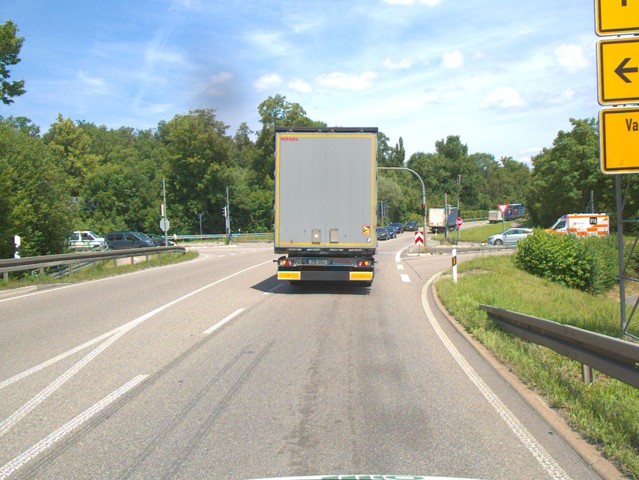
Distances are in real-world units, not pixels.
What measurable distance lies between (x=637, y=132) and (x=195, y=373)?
19.1 feet

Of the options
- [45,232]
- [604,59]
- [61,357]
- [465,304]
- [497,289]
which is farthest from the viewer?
[45,232]

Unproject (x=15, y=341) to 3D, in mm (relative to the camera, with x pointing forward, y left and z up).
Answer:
(9329, 4331, -1371)

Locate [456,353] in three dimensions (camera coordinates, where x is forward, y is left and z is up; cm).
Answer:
(833, -178, -140)

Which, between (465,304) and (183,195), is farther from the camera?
(183,195)

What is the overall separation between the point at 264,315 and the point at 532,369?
6368 mm

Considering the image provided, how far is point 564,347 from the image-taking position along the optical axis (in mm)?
6462

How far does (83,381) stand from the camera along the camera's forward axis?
6.89m

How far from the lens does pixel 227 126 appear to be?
256 feet

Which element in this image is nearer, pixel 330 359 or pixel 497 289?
pixel 330 359

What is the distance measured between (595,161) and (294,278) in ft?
30.3

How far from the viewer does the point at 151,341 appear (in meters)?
9.36

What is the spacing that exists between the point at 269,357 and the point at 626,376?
4391 mm

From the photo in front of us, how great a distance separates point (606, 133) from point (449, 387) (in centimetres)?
363

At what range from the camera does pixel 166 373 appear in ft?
23.7

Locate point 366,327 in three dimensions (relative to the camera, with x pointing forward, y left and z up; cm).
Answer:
(1066, -77, -138)

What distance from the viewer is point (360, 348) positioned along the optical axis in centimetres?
871

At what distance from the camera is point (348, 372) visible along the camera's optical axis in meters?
7.20

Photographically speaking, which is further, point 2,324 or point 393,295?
point 393,295

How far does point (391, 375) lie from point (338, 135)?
9.52m

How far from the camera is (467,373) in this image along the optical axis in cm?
711

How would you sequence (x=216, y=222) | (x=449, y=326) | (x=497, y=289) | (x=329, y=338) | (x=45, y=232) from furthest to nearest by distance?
(x=216, y=222), (x=45, y=232), (x=497, y=289), (x=449, y=326), (x=329, y=338)

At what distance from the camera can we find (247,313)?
12.5 m
